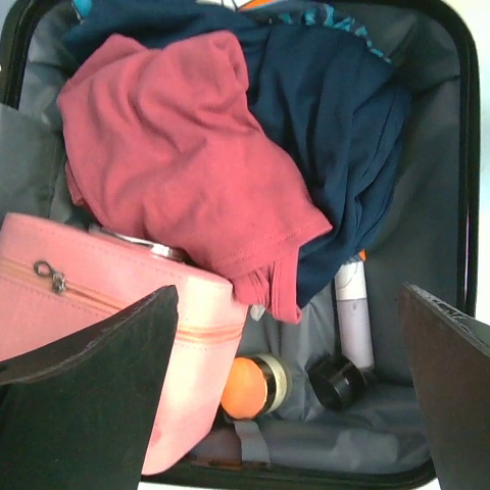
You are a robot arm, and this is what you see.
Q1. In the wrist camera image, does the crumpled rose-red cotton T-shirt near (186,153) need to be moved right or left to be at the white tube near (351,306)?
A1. right

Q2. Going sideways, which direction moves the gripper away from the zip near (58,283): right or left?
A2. right

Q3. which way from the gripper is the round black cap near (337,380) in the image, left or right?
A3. right

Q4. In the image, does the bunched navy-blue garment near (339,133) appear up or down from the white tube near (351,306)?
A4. up

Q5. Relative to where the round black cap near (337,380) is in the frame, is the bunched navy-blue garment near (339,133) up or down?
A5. up

